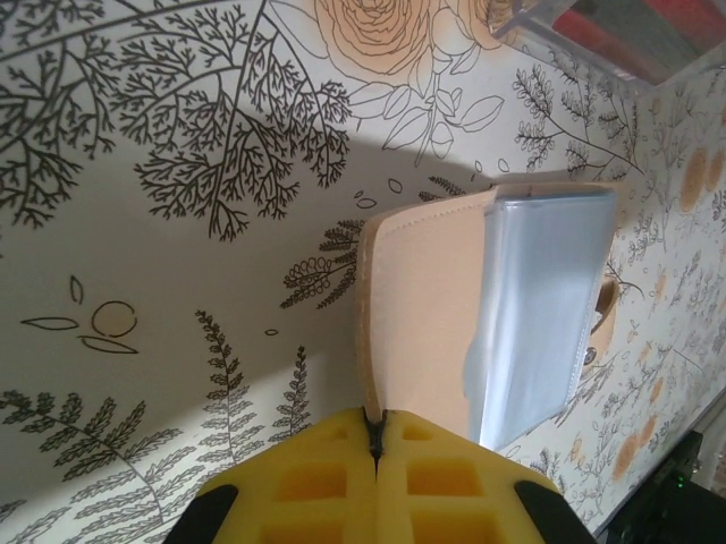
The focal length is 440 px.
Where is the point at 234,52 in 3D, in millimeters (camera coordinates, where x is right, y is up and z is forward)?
(-25, 42, 83)

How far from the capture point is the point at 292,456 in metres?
0.072

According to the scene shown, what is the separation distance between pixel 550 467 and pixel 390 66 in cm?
22.5

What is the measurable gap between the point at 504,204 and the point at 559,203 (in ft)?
0.099

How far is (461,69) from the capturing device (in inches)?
4.79

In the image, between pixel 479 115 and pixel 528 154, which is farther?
pixel 528 154

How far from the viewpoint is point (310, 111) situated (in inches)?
3.79

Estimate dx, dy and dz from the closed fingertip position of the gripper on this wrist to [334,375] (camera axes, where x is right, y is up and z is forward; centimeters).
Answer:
(-1.1, 0.6, 2.7)

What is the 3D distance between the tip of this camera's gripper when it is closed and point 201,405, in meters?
0.039

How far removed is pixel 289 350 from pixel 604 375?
0.217 m

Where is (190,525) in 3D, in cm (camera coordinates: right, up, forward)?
(-2.3, -3.2, 5.6)

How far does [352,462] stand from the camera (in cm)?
7.0

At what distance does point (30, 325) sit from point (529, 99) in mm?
147

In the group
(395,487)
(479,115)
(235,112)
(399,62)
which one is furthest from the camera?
(479,115)

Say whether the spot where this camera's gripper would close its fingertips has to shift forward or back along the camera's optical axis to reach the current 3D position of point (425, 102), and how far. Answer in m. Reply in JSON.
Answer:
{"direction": "forward", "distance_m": 0.023}

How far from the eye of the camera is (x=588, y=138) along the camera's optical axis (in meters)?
0.175

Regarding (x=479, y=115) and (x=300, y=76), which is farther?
(x=479, y=115)

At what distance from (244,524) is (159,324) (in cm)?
4.6

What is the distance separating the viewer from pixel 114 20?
0.231 ft

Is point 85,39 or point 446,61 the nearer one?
point 85,39

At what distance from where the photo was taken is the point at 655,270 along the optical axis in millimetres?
265

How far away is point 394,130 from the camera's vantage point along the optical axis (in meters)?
0.112

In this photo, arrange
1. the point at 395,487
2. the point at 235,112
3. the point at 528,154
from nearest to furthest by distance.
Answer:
the point at 395,487 → the point at 235,112 → the point at 528,154

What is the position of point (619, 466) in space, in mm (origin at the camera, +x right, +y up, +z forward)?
(188, -144, 325)

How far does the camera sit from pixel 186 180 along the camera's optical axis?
84 mm

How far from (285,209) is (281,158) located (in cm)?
1.1

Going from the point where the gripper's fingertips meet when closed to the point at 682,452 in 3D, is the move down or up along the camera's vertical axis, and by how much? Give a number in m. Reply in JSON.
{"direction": "down", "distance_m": 0.143}
